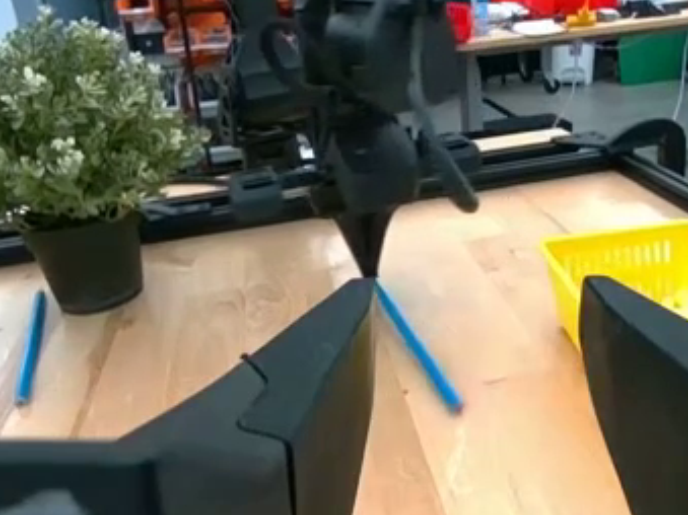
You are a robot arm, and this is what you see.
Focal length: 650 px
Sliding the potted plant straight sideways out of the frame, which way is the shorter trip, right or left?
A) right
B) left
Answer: B)
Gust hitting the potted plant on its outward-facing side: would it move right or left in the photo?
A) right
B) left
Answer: A)
